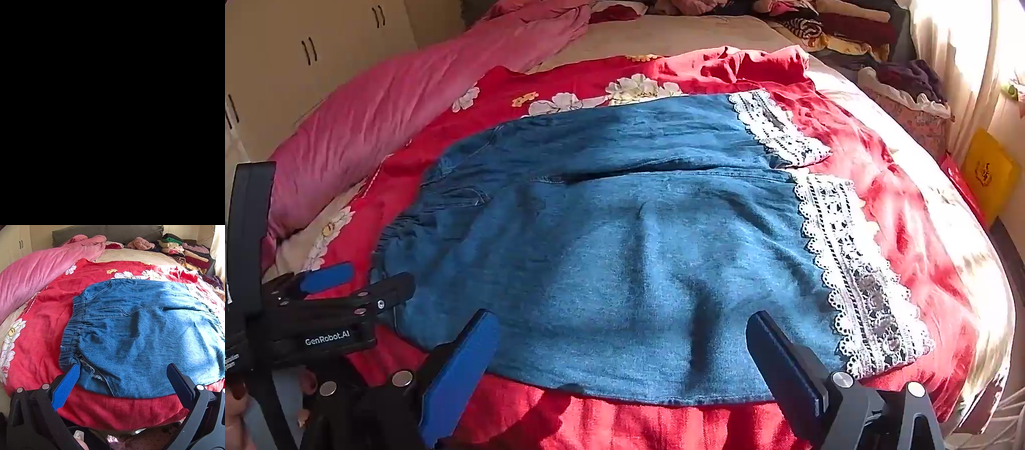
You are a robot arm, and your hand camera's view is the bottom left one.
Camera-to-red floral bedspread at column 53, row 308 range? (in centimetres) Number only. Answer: 28.1
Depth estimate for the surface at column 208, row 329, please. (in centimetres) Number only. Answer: 20.9
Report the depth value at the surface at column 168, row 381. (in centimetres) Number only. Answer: 15.3
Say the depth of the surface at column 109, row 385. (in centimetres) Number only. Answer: 14.7
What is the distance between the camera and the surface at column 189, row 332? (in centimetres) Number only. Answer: 20.1
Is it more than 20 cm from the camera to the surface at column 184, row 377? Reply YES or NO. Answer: NO.
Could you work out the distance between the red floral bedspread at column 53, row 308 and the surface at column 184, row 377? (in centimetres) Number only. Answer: 34.3
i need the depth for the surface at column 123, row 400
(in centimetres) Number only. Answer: 14.9
